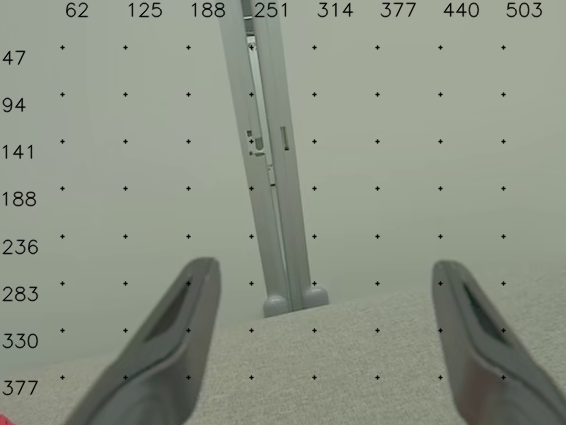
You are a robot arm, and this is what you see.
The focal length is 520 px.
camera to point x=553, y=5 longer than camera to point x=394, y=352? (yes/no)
Yes.
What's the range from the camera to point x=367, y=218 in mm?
About 818 mm.
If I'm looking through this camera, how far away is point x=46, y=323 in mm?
About 760 mm.
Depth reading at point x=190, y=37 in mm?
About 699 mm.
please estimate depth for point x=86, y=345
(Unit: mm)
About 779 mm.
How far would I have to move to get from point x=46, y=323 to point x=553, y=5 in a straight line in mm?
About 907 mm.
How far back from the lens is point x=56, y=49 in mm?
About 672 mm.
